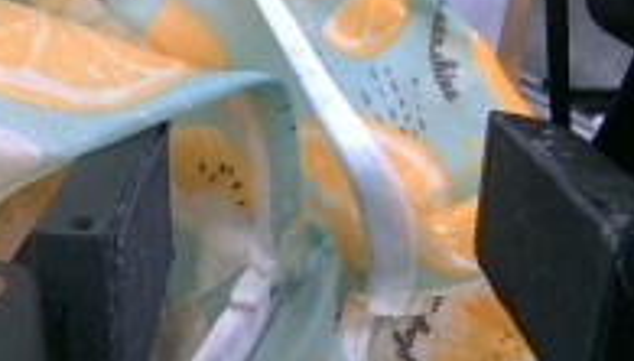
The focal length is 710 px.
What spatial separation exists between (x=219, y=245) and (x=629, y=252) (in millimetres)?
89

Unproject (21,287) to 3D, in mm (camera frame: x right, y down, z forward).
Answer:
(-30, 11, 70)

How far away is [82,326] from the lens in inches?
2.97

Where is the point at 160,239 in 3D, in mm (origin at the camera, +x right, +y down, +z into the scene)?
(-23, 9, 102)

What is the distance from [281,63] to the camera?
0.129 m

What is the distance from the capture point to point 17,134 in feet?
0.315

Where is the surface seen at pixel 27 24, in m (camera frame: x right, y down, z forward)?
(-0.049, -0.026, 0.114)

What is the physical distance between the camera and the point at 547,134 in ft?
0.335

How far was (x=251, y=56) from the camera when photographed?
0.426 ft

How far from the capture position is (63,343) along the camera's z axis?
0.076m

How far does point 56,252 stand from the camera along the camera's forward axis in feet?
0.241

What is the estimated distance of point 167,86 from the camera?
0.373 ft

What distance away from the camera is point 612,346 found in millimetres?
81
